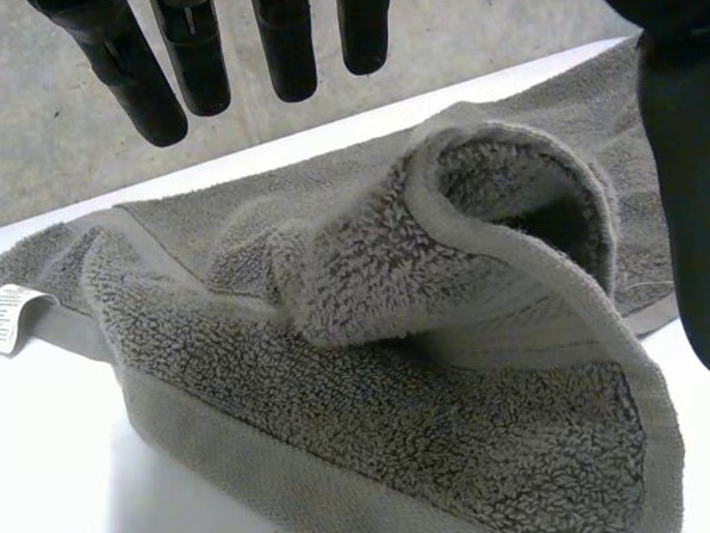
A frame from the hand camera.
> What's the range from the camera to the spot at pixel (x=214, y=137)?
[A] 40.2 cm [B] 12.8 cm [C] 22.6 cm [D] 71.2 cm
D
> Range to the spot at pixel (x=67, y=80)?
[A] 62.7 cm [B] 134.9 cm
A
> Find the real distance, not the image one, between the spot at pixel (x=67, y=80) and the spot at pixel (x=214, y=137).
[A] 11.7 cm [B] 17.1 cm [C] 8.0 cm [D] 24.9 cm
B
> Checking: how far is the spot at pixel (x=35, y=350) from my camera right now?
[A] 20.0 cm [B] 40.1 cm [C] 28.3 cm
C
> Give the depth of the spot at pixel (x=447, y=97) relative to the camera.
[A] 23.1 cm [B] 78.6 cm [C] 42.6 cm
B
